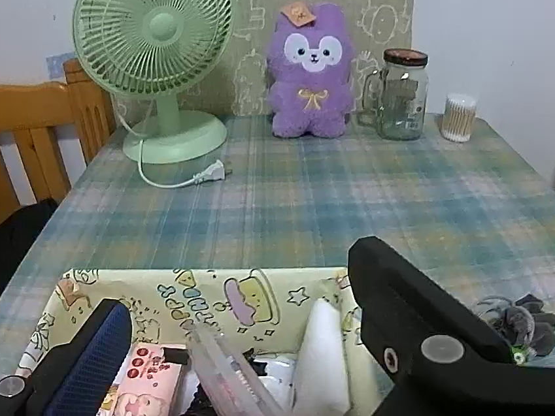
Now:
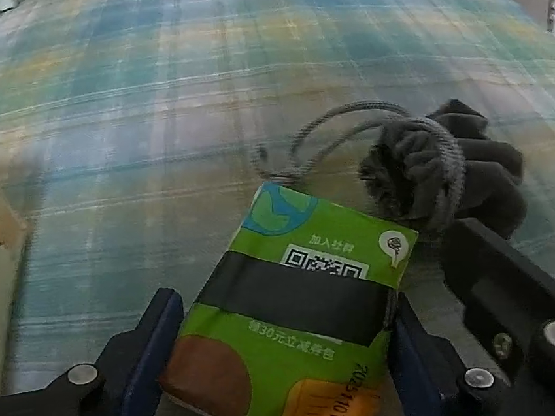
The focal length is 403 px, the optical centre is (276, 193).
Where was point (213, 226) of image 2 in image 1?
hidden
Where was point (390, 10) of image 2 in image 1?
[492, 224]
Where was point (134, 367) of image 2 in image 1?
on the gripper
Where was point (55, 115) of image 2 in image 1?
hidden
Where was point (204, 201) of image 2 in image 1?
hidden
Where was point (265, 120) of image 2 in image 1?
hidden
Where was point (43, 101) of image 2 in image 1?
hidden
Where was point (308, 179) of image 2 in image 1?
hidden
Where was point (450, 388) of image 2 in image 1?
on the gripper
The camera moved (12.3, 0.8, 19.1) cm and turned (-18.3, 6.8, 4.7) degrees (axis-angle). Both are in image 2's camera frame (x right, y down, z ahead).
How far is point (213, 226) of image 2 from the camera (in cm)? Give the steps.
Match in image 1: hidden, so can't triangulate
Depth ≈ 14.7 cm
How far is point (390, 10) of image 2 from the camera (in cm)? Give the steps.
Match in image 1: (492, 224)
Lens distortion: too large to triangulate
Depth ≈ 26.4 cm
